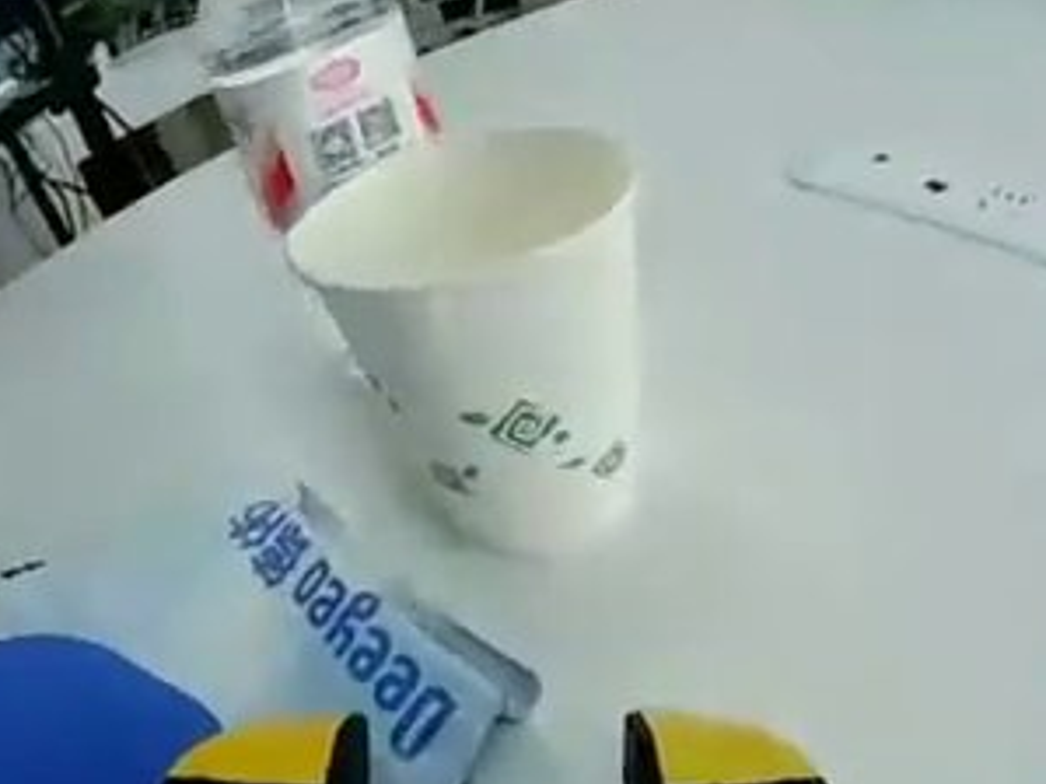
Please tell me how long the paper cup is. approximately 9.8 cm
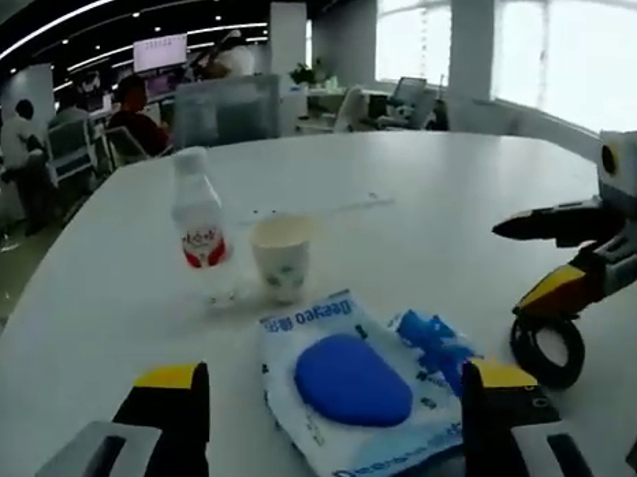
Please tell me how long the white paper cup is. approximately 9.4 cm
